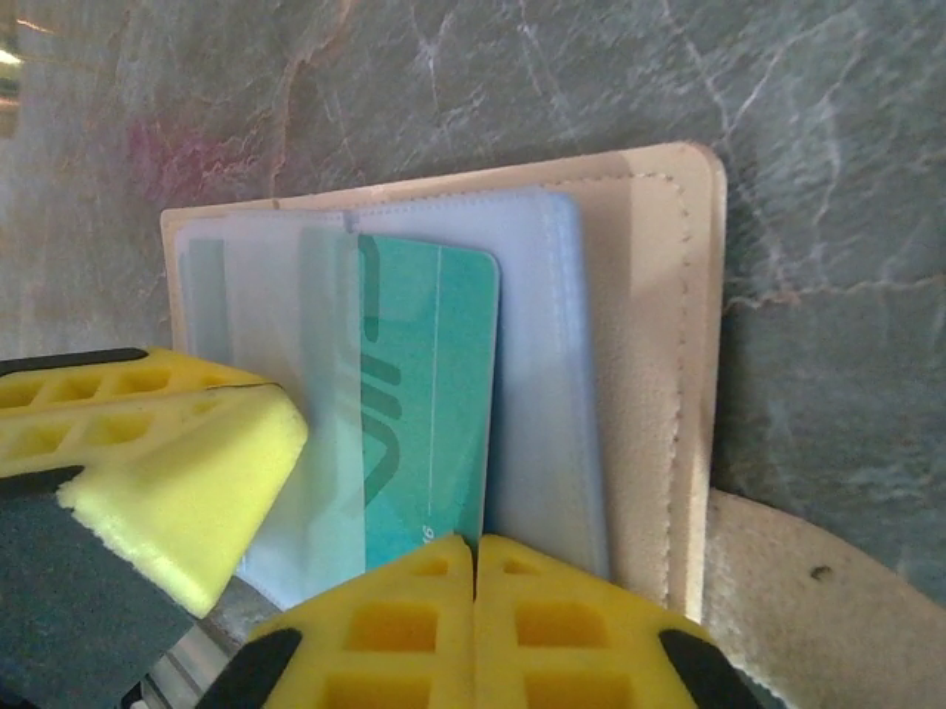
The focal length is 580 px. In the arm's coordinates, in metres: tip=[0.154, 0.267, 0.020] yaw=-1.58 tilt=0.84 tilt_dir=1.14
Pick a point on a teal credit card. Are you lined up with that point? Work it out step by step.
Teal credit card: at (429, 299)
Spot straight below the gripper: (510, 551)
Gap right in the image ~ -0.007 m
Gap up in the image ~ 0.043 m
Image right, in the arm's axes = (cos(yaw), sin(yaw)) = (cos(-1.58), sin(-1.58)) = (-0.009, -1.000)
Image up, in the arm's axes = (-sin(yaw), cos(yaw)) = (1.000, -0.009)
Move = gap right * image right + gap up * image up = -0.007 * (-0.009, -1.000) + 0.043 * (1.000, -0.009) = (0.043, 0.007) m
Goal = tip + move = (0.154, 0.267) + (0.043, 0.007) = (0.197, 0.274) m
Length of the move = sqrt(0.043**2 + 0.007**2) = 0.044 m
Lined up (within 0.02 m)? 0.044 >= 0.02, so no
